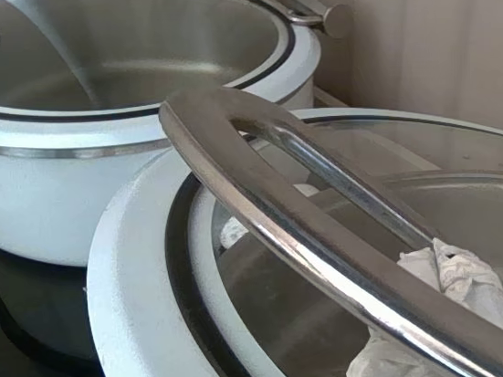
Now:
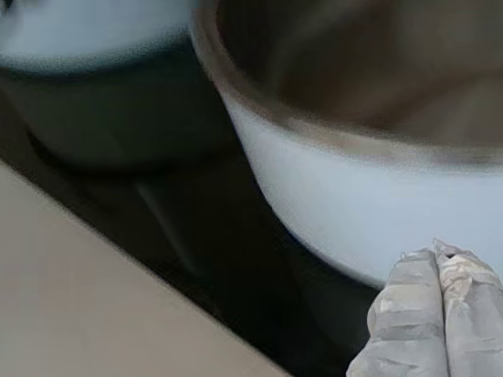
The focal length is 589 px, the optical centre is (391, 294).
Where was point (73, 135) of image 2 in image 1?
[20, 367]
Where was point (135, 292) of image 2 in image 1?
out of view
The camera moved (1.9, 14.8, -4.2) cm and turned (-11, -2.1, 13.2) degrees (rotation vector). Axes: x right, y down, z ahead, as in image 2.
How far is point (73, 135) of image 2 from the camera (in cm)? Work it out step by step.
In image 1: (20, 367)
Lens distortion: small
Corrected for the turn = (20, 367) rotated by (11, 2.1, -13.2) degrees = (68, 331)
Shift in y = 331 − 135 = 196 px
Pixels from centre = 331 − 294 = 37 px
Depth = (focal length × move down − pixels from centre × move ahead) ÷ shift = (589 × 14.8 − 37 × (-4.2)) ÷ 196 = (8717.2 − (-155.4)) ÷ 196 = 8872.6 ÷ 196 = 45.3 cm
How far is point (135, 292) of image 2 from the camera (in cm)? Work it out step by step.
In image 1: out of view, so can't triangulate
Estimated depth ≈ 34.9 cm
